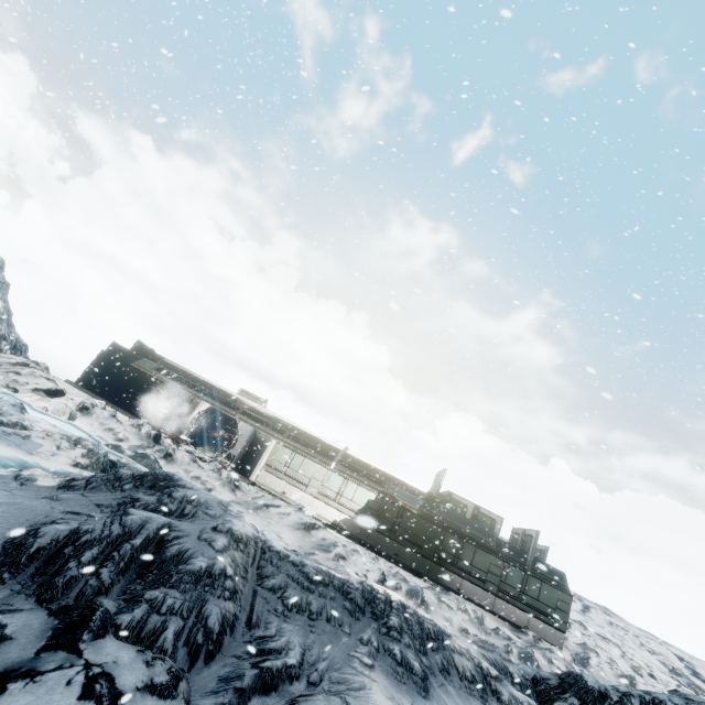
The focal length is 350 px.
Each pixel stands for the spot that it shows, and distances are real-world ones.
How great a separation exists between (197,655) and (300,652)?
1.24m

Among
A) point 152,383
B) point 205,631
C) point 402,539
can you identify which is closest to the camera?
point 205,631

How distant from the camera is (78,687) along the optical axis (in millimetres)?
2959

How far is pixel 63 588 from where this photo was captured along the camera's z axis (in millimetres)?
3891

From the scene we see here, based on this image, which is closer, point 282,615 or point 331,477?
point 282,615

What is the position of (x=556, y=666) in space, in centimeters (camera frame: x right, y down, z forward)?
(840, 1293, 1449)

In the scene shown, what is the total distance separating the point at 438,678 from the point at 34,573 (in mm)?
5803

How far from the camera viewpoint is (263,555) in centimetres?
598

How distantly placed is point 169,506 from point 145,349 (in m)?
26.0

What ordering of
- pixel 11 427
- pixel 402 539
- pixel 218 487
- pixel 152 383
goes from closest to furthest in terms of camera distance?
pixel 11 427
pixel 218 487
pixel 402 539
pixel 152 383

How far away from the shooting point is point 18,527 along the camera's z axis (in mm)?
4719

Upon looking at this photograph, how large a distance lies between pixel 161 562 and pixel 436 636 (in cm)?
497

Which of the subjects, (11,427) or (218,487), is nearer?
(11,427)

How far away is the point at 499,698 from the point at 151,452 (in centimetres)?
1654

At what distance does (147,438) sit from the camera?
18219 millimetres

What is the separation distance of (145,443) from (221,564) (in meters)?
15.7

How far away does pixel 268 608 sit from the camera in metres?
4.94

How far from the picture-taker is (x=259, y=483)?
20.9 meters

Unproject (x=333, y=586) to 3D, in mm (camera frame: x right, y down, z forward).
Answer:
(-320, 3881, 5844)

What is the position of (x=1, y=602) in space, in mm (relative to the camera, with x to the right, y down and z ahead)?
(-3618, 2573, 3635)

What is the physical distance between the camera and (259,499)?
18.0 metres

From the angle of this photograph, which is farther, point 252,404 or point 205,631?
point 252,404

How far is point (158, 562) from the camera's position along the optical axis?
14.9ft
